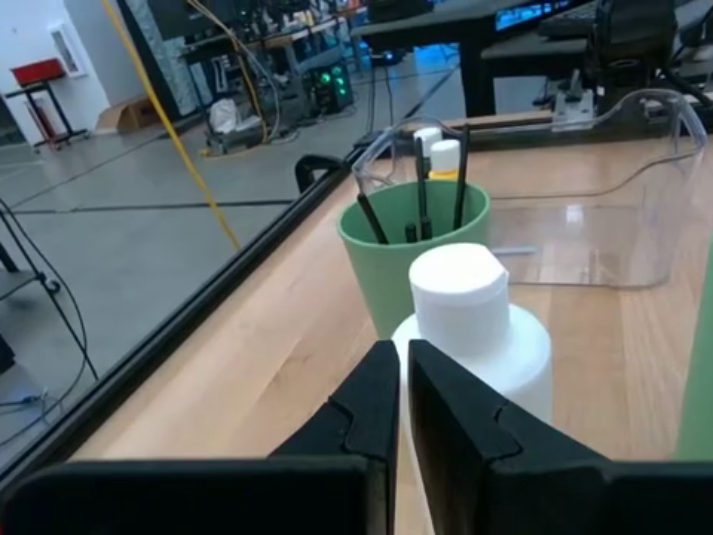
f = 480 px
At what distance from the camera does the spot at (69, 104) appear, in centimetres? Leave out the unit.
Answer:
571.2
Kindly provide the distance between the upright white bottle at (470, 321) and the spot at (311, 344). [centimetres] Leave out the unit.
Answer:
26.9
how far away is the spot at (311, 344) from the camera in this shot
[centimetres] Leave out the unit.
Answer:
38.7
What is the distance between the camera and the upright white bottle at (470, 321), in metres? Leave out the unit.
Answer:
0.131
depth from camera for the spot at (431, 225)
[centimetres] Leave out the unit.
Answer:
30.3
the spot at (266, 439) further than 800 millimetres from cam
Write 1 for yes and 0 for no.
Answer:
0
